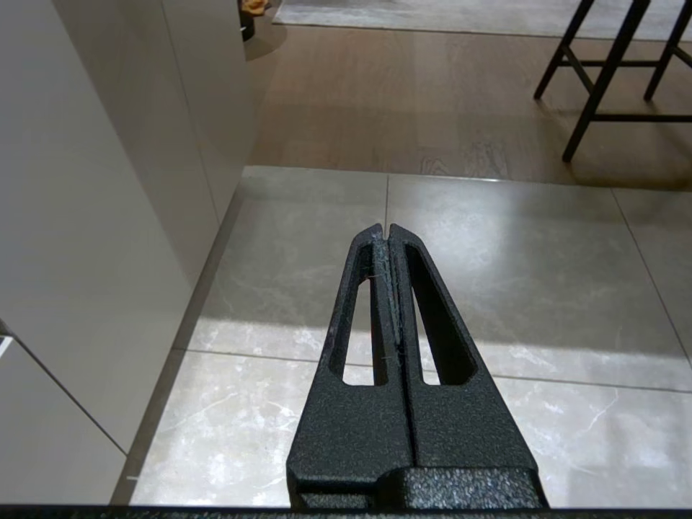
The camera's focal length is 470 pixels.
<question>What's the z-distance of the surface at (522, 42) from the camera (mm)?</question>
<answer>1976</answer>
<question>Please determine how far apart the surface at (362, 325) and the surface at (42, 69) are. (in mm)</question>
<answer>673</answer>
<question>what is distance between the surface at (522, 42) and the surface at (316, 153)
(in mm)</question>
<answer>1182</answer>
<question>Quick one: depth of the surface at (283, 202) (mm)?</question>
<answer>1236</answer>
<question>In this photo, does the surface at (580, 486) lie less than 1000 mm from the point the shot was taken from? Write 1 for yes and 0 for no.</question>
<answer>1</answer>
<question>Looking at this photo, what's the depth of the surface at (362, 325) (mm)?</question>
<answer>943</answer>
